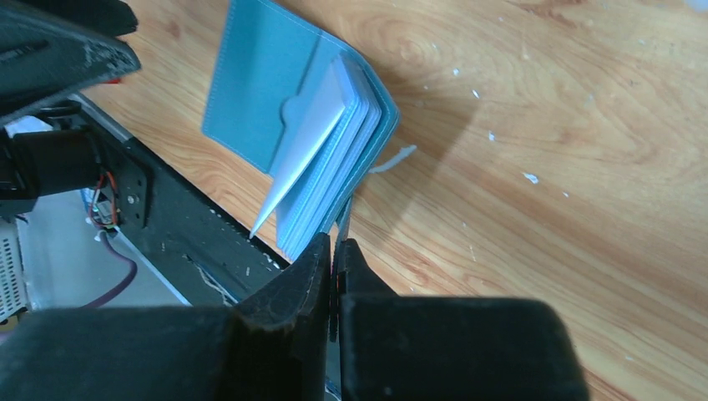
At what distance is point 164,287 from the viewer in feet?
1.262

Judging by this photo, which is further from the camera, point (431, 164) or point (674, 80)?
point (431, 164)

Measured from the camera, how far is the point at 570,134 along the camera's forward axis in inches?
5.94

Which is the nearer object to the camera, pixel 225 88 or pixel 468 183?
pixel 468 183

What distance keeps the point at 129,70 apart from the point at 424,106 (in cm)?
14.9

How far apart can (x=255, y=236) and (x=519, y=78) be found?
0.214 metres

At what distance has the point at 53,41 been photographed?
155 mm

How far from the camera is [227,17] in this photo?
0.225 meters

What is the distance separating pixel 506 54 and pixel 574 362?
6.14 inches

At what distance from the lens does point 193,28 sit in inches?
10.43

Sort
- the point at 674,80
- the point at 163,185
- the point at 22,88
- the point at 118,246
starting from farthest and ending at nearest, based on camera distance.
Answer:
the point at 118,246
the point at 163,185
the point at 22,88
the point at 674,80

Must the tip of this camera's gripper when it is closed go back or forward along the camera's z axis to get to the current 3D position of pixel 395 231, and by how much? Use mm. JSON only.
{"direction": "forward", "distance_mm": 62}

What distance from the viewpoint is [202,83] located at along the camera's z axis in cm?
27.4

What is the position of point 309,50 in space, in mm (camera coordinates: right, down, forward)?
(-24, -85, 205)

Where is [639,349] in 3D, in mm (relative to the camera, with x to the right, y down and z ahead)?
(127, 67, 156)

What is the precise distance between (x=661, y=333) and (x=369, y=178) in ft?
0.499

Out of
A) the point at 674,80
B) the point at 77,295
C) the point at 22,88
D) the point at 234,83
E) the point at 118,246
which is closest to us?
the point at 674,80

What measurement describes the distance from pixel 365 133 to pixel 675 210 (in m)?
0.125

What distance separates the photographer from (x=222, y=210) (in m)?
0.303

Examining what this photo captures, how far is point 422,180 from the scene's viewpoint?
0.193m

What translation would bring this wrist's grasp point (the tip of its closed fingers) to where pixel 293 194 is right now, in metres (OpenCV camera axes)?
(-0.023, -0.020, 0.031)

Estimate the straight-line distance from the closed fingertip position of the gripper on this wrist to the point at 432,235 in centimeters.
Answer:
7.1

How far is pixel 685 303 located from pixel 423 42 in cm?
15.8

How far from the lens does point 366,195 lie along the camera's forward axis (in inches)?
8.50

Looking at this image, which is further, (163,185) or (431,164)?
(163,185)

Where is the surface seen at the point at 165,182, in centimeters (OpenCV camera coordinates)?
(-17.4, -1.5, 33.6)

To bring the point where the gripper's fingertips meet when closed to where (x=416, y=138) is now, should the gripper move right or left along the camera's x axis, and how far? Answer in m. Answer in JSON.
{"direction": "right", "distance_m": 0.041}
